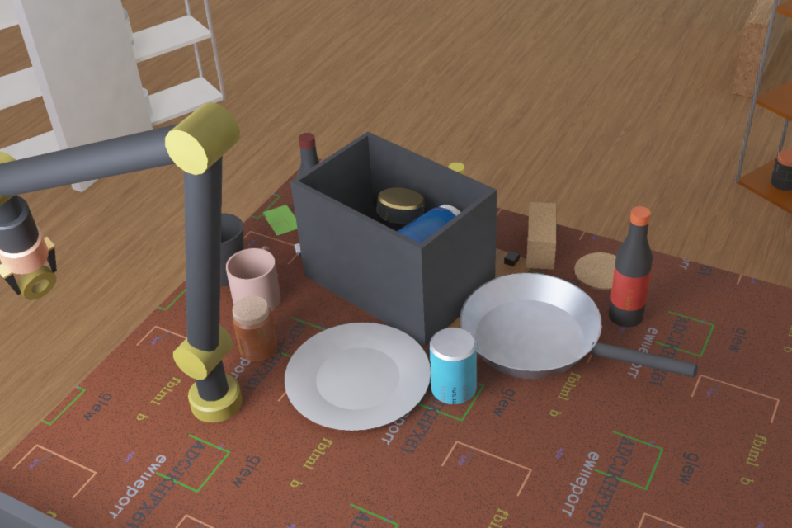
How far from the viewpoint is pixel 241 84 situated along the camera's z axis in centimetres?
372.5

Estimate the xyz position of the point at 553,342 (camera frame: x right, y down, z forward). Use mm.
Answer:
(272, 136, 1682)

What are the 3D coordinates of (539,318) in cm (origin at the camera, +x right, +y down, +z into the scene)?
(25.5, 9.7, 172.8)

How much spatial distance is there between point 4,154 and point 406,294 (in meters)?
0.67

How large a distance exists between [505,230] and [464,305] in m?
0.28

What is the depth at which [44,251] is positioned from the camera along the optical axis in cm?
157.6

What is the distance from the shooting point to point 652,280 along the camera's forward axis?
1.79m

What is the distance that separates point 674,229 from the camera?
2.94 meters

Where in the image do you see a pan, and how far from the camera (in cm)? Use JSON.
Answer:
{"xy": [544, 328], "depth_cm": 170.9}

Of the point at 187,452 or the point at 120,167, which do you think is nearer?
the point at 120,167

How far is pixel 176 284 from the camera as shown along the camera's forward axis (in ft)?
9.39

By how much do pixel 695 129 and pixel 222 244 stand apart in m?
2.11

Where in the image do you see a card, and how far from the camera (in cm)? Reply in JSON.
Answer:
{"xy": [280, 219], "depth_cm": 198.8}

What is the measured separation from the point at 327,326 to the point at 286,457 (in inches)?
11.60

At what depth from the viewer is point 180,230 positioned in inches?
120.32

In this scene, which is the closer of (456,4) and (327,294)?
(327,294)

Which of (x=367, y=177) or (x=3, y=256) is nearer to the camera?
(x=3, y=256)

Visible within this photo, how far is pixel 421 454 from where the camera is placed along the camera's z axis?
1520mm

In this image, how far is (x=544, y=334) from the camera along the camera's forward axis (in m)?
1.70
